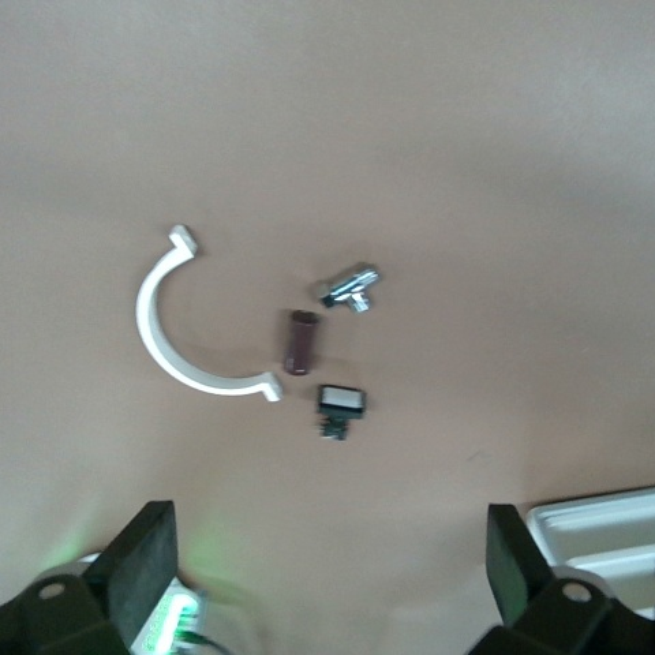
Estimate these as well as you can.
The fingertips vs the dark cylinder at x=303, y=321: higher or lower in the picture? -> lower
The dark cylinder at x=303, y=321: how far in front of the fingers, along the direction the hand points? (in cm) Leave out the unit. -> 35.8
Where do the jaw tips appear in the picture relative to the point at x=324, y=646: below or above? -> above
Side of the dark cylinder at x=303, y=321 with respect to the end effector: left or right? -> left
